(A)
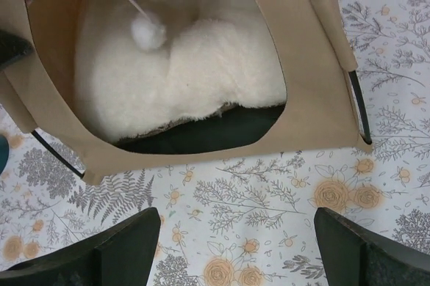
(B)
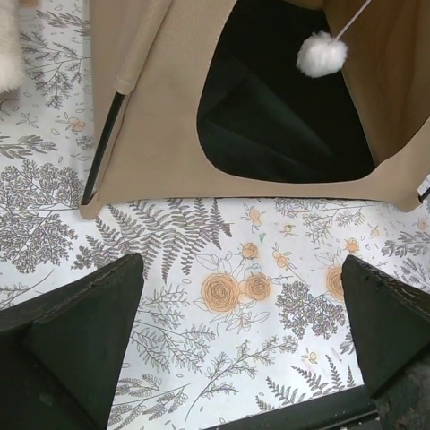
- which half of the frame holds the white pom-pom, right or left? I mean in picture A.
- left
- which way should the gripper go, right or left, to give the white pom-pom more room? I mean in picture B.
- left
